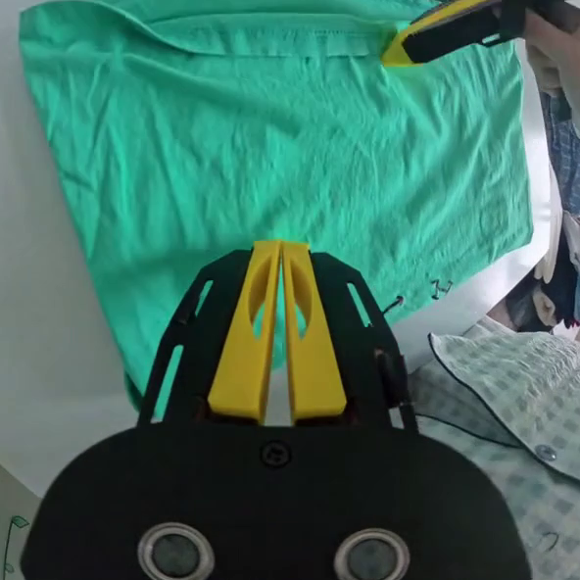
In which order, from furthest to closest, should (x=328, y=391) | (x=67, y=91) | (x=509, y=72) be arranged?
1. (x=509, y=72)
2. (x=67, y=91)
3. (x=328, y=391)

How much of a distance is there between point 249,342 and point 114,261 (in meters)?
0.156

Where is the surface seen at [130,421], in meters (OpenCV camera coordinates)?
(-0.159, 0.141, 0.242)

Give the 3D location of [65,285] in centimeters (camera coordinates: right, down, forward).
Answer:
(-17.8, 0.4, 17.7)

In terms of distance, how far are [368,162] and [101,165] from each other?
219mm

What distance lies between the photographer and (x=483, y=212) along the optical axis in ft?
0.998

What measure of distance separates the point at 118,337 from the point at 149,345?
0.027m

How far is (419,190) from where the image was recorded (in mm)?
255

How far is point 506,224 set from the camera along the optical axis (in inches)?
12.72

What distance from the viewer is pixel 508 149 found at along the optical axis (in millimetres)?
284

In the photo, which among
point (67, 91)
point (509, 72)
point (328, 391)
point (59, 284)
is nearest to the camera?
point (328, 391)

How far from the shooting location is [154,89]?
0.467ft

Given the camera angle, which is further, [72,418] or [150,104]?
[72,418]

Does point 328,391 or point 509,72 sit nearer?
point 328,391

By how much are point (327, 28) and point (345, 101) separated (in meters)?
0.069

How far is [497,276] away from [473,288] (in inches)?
2.83

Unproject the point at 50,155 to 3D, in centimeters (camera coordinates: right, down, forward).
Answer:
(-17.8, -9.0, 13.9)

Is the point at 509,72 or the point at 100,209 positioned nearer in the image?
the point at 100,209

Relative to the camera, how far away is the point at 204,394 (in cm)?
6.8

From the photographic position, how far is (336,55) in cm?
17.5

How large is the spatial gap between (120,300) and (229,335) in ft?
0.506

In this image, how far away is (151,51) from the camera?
12.9 cm

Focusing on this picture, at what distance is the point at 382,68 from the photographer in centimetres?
19.3
